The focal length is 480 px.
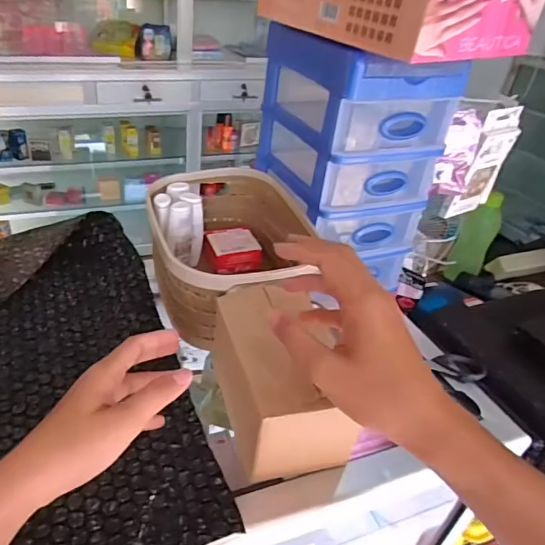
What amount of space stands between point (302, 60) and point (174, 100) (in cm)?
128.8

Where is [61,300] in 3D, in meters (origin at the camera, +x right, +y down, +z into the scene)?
(-0.227, 0.030, 0.486)

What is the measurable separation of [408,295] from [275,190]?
0.291 meters

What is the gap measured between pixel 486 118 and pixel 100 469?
1.850 feet

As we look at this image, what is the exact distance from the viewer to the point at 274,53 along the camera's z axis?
51.8 centimetres

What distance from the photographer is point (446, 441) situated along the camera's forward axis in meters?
0.263

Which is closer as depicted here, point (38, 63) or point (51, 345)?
point (51, 345)

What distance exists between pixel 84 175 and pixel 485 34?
63.04 inches

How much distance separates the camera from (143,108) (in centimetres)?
162.6

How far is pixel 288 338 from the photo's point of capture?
11.67 inches

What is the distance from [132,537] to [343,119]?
1.240ft

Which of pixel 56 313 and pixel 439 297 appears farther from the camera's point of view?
pixel 439 297

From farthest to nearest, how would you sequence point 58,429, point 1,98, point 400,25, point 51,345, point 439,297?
point 1,98 > point 439,297 > point 51,345 > point 400,25 > point 58,429

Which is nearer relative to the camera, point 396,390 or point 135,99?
point 396,390

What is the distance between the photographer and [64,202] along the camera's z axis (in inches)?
68.37

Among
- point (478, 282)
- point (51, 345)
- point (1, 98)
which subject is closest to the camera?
point (51, 345)

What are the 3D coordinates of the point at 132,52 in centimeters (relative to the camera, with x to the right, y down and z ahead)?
(-52.0, -80.4, 170.9)

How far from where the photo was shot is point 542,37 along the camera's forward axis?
8.080ft

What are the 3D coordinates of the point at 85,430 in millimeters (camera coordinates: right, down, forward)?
(-112, 94, 268)

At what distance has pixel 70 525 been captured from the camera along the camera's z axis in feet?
1.023

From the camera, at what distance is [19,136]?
1.563 metres

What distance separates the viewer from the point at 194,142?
177.3cm

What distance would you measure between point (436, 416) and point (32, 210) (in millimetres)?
1771
